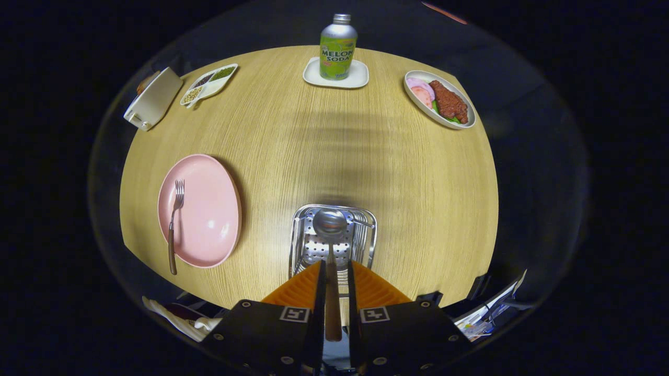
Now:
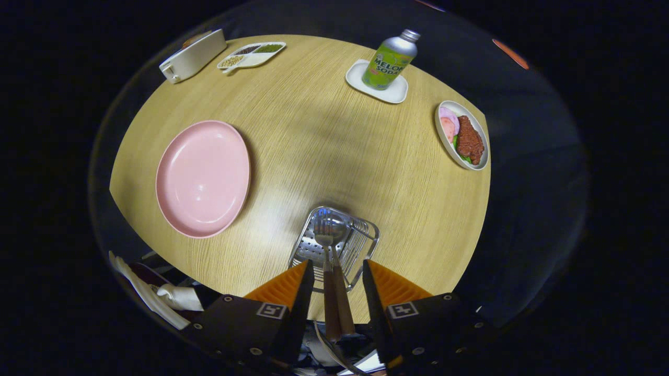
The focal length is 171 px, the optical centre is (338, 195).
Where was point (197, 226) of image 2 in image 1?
[207, 257]
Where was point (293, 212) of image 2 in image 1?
[292, 220]
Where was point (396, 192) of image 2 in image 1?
[392, 174]
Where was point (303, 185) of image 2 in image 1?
[293, 192]
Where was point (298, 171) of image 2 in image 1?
[284, 178]
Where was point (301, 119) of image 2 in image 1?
[271, 129]
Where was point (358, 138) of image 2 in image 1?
[333, 131]
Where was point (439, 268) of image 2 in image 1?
[467, 241]
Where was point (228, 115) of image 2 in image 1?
[204, 147]
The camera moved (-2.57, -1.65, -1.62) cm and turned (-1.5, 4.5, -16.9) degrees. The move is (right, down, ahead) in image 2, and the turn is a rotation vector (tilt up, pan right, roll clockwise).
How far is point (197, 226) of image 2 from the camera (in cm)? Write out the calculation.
In image 1: (207, 257)
Lens distortion: too large to triangulate
Estimated depth ≈ 20.5 cm
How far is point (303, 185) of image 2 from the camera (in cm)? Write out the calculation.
In image 1: (293, 192)
Lens distortion: small
With the camera's turn undone = (293, 192) rotated by (1.5, -4.5, 16.9) degrees = (282, 172)
Disparity in x = 282 − 303 = -21 px
Pixels from centre = 282 − 338 = -56 px
Depth = (focal length × move right − pixels from centre × move ahead) / disparity = (171 × (-2.57) − (-56) × (-1.62)) / (-21) = (-439.47 − 90.72) / (-21) = -530.19 / (-21) = 25.2 cm
